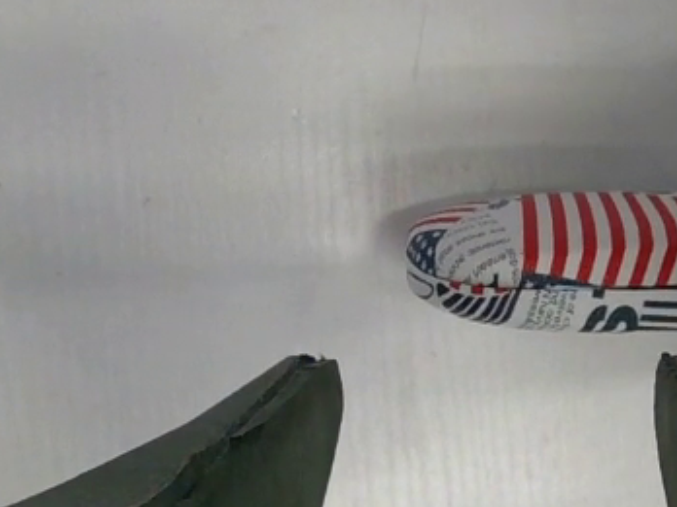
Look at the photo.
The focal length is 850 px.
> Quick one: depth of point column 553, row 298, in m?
It's roughly 0.206 m from the lens.
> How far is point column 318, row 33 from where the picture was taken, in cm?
The camera is 26.3 cm from point column 318, row 33.
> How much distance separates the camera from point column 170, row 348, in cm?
26.7 cm.
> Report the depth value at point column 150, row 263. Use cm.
Looks like 26.6 cm.
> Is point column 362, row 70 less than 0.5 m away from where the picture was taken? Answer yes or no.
yes
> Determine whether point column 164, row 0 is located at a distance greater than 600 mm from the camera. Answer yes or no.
no
